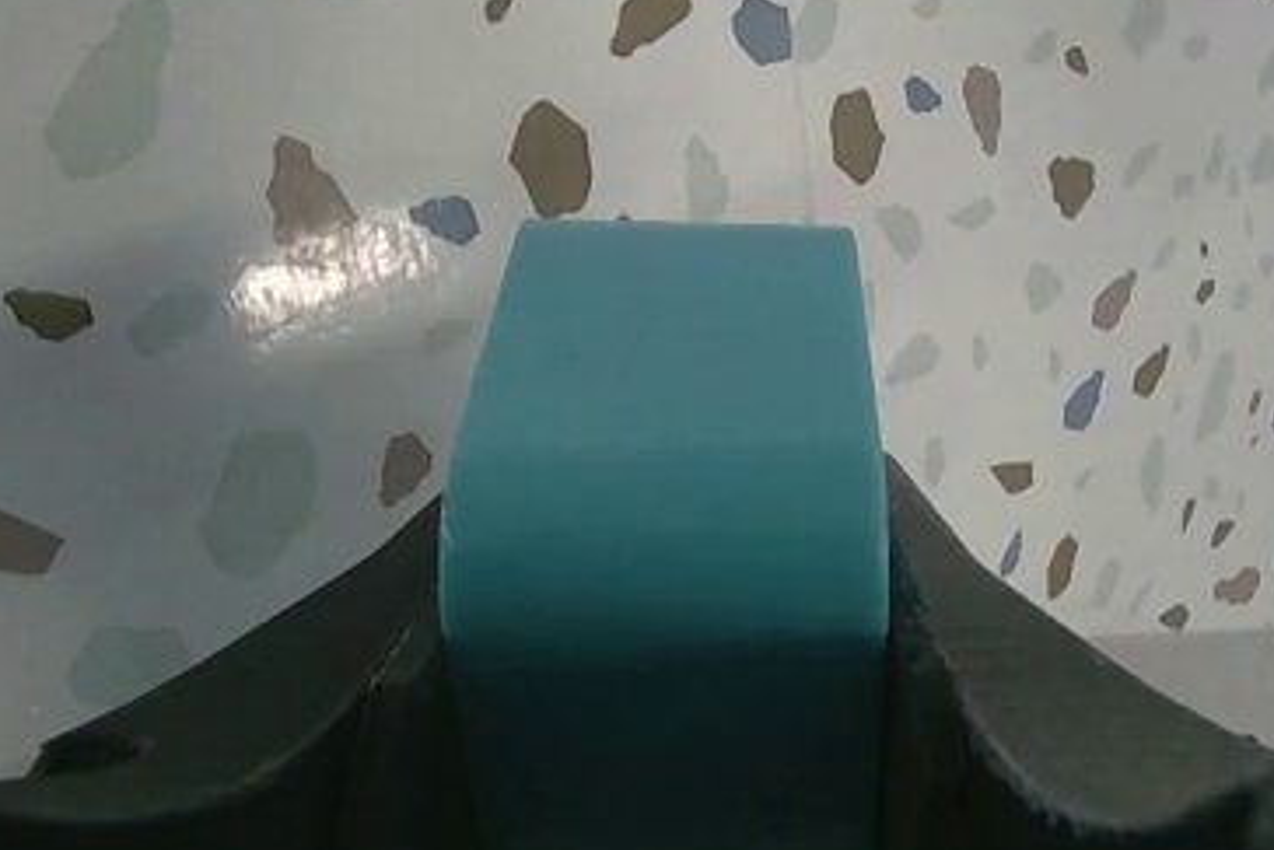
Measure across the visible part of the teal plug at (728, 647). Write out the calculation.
Real size ≈ 3.0 cm
Edges: (449, 647), (883, 647)
Size in pixels = 883 - 449 = 434 px
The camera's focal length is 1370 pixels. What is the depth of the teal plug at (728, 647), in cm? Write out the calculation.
Depth = focal length · real size / size in pixels = 1370 · 3.0 / 434 = 9.5 cm
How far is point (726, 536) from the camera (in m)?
0.09
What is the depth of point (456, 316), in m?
0.21
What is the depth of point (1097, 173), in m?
0.33
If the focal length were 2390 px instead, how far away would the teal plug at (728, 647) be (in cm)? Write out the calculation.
Depth = focal length · real size / size in pixels = 2390 · 3.0 / 434 = 16.5 cm
